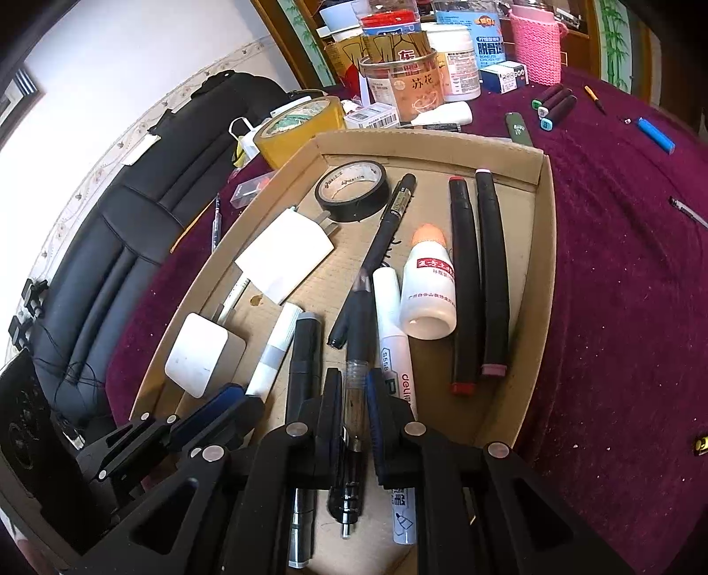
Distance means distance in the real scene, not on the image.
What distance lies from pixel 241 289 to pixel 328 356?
9.8 centimetres

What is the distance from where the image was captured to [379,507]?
104 mm

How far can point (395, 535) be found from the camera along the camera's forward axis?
8.5 centimetres

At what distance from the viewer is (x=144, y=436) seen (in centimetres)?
10.5

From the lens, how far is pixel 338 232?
0.637 ft

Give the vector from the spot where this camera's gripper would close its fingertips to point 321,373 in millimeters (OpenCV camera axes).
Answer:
(-17, 2, 19)

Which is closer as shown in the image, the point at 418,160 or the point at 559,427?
the point at 559,427

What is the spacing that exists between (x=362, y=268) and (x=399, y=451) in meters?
0.113

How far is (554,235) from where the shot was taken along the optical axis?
0.102m

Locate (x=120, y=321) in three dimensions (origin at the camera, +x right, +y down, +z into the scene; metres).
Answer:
(-0.865, 0.062, 0.756)

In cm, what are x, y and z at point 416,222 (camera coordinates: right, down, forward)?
(4.5, -5.5, 17.3)

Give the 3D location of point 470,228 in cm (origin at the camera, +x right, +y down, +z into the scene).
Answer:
(7.2, -4.6, 14.6)

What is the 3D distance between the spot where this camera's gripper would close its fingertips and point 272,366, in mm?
52

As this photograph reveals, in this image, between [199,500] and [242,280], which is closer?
[199,500]

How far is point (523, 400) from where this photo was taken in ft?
0.267

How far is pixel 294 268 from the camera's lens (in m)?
0.170

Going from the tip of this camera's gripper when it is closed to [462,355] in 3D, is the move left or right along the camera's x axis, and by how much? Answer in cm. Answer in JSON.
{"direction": "right", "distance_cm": 5.1}

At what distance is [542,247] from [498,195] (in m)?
0.066

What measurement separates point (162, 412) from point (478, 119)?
0.412 meters

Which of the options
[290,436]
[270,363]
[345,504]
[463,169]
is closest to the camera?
[290,436]

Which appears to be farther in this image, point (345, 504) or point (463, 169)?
point (463, 169)

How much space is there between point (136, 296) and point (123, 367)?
0.784 metres

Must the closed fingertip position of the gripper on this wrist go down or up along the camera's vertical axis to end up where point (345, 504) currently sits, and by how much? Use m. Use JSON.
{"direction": "down", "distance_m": 0.056}

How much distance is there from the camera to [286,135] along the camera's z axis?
22.9 cm

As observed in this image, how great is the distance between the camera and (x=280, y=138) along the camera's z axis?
0.758 feet

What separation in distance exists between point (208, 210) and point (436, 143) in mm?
284

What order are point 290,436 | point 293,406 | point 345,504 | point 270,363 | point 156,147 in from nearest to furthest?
1. point 290,436
2. point 345,504
3. point 293,406
4. point 270,363
5. point 156,147
